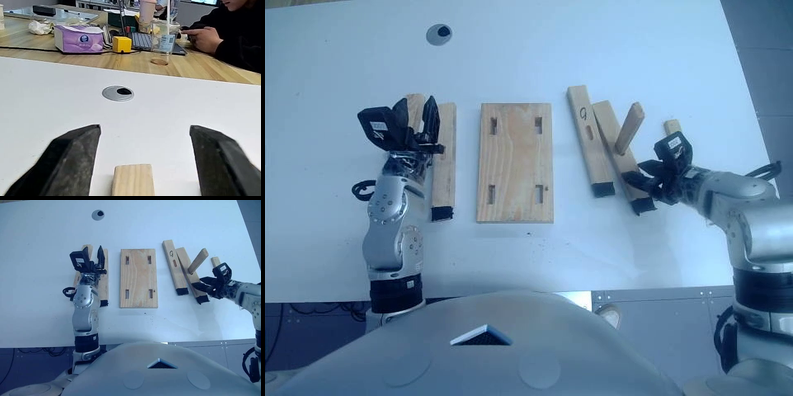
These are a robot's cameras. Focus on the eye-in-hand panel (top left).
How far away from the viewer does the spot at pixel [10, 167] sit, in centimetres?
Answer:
In camera coordinates, the spot at pixel [10, 167] has a depth of 19.3 centimetres.
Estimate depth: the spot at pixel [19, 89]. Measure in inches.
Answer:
From the lens, the spot at pixel [19, 89] is about 13.0 inches away.
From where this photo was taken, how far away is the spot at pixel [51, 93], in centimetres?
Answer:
The distance between the lens and the spot at pixel [51, 93] is 32.9 centimetres.
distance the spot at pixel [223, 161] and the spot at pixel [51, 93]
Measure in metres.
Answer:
Between the spot at pixel [223, 161] and the spot at pixel [51, 93], the distance is 0.315 metres.
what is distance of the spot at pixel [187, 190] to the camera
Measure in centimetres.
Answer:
The spot at pixel [187, 190] appears at a camera distance of 18.5 centimetres.
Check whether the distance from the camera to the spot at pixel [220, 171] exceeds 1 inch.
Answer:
yes
